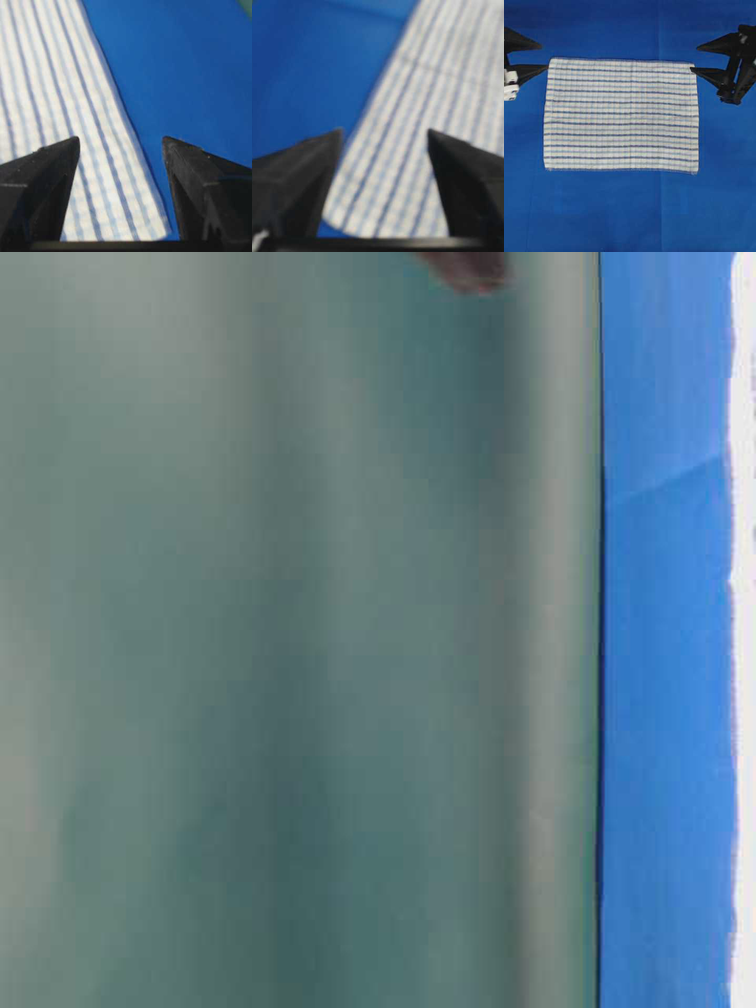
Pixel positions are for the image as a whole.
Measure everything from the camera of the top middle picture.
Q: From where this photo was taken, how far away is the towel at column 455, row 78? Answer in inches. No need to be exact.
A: From the viewpoint of this photo, the towel at column 455, row 78 is 15in away.
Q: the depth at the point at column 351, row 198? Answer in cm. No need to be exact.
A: The distance from the camera to the point at column 351, row 198 is 29cm.
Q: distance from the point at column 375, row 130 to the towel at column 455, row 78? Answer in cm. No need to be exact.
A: A straight line from the point at column 375, row 130 to the towel at column 455, row 78 would be 11cm long.
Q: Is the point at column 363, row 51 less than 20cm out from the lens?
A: nope
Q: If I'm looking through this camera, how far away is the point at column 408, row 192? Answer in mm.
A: From where the picture was taken, the point at column 408, row 192 is about 296mm away.
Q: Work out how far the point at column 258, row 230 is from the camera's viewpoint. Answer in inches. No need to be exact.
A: In this image, the depth of the point at column 258, row 230 is roughly 3in.
